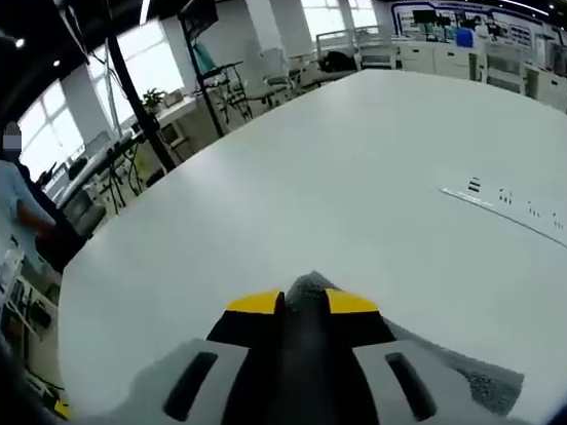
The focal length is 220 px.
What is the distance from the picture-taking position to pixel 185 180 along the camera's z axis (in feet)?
1.23

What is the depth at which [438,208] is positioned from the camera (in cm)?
16.9

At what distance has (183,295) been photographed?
18.8 cm

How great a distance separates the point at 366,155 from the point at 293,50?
4036 millimetres

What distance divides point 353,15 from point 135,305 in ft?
21.22

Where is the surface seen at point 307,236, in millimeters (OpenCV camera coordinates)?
(22, 22, 199)

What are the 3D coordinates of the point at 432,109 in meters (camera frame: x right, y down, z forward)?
(0.286, -0.193, 0.309)

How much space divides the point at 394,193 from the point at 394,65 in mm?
2484

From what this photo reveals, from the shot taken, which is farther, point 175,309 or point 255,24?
point 255,24

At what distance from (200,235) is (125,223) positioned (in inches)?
8.87

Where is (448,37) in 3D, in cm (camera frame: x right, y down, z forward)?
(366.5, -383.7, 251.8)

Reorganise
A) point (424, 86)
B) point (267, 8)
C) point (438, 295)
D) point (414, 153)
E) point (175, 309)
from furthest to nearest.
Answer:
point (267, 8)
point (424, 86)
point (414, 153)
point (175, 309)
point (438, 295)

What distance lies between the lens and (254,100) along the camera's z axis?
2.44 m

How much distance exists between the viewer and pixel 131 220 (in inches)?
13.25

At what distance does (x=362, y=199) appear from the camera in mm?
211

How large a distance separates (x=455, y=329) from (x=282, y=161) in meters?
0.29

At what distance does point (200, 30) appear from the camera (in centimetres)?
107.4

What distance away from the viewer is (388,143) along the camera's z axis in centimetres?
26.8

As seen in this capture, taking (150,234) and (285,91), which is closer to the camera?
(150,234)

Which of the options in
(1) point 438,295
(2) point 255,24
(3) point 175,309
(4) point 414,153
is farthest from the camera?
(2) point 255,24

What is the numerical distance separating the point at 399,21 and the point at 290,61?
4.10 meters

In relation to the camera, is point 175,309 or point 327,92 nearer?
point 175,309

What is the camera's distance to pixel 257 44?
3.56 meters
